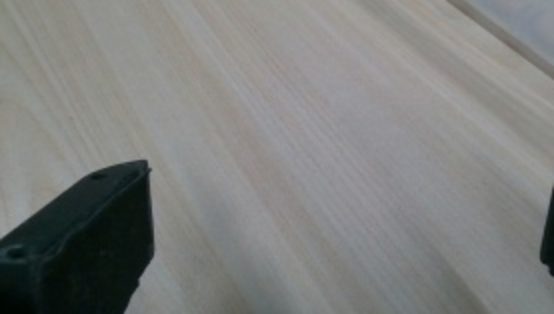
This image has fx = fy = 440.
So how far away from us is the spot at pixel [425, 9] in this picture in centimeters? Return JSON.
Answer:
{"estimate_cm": 17.2}
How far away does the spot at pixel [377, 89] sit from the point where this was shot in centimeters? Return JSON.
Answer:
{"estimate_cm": 15.3}
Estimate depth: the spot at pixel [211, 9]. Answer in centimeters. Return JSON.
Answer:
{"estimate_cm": 18.0}
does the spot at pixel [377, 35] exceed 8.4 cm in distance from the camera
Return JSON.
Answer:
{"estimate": true}
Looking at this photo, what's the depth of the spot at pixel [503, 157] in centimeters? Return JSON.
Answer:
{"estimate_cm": 13.5}
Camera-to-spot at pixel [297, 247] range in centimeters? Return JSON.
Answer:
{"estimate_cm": 12.6}
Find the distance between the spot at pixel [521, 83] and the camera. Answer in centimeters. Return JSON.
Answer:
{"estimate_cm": 14.9}
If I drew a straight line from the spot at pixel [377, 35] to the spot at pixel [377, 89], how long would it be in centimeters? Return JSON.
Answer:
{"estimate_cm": 2.7}
